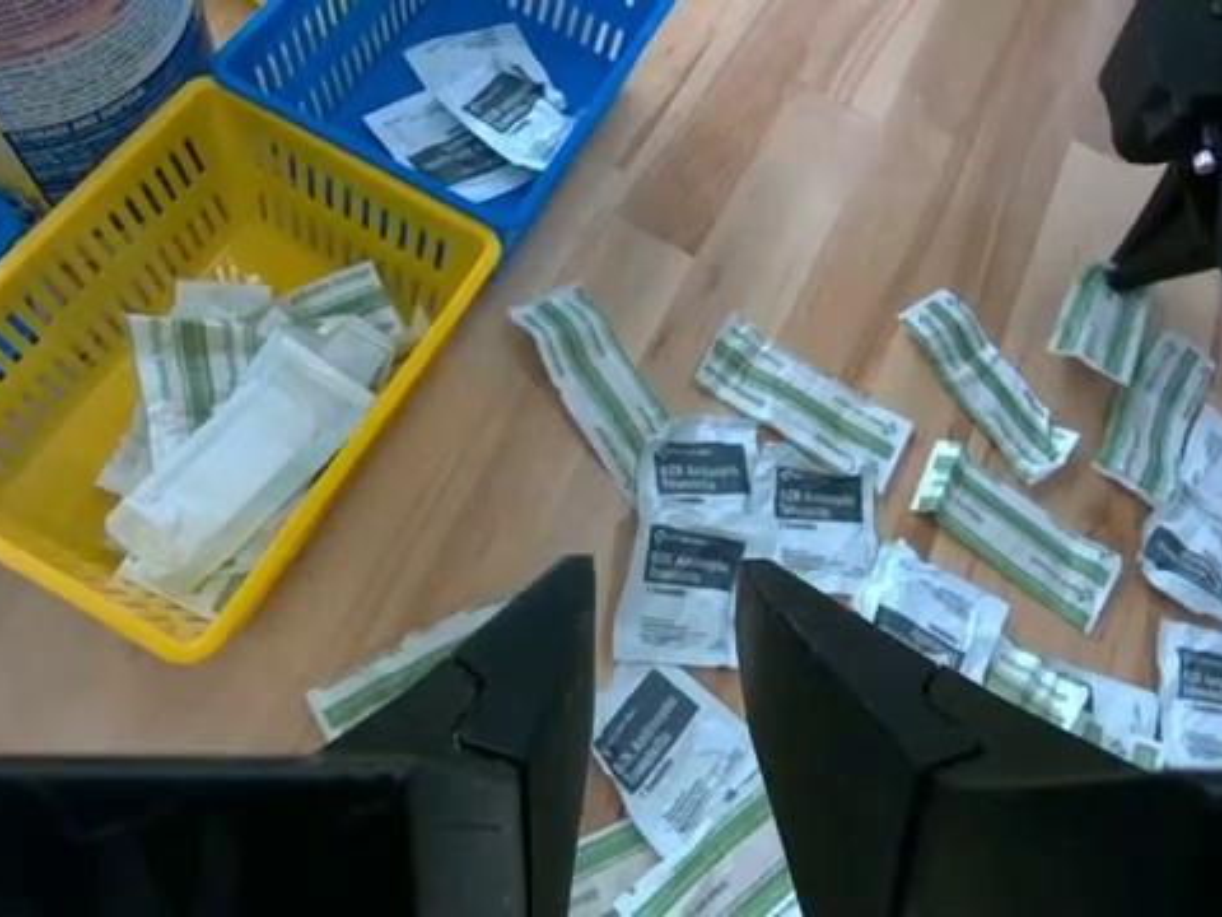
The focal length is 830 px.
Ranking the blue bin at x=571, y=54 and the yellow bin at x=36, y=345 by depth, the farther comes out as the blue bin.
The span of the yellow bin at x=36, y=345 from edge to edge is 117 mm.
